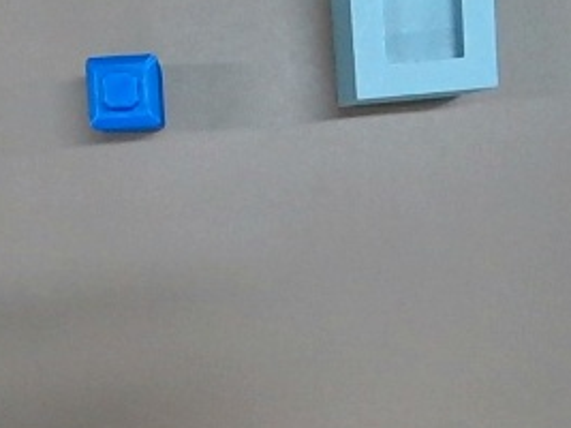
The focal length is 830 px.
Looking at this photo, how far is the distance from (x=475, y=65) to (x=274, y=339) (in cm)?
23.7

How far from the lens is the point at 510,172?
621mm

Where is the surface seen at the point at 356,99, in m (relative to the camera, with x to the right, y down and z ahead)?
(0.045, -0.074, 0.552)

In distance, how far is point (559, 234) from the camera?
2.053 ft

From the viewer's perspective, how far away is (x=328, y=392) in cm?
61.6

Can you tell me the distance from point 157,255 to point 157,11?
0.573ft

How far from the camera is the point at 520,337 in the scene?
626mm

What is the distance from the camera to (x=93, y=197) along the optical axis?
597mm

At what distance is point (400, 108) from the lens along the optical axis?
2.006 ft

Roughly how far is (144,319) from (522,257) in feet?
0.93

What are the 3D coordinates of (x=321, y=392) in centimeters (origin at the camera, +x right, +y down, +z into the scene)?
(2.7, 13.5, 61.6)

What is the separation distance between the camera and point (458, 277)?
0.62m

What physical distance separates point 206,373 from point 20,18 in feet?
0.95

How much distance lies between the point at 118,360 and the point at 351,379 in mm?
175

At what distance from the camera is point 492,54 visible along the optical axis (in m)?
0.54

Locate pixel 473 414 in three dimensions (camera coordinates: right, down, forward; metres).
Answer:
(0.142, 0.152, 0.626)

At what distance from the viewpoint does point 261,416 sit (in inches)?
24.12

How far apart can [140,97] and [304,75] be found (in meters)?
0.13
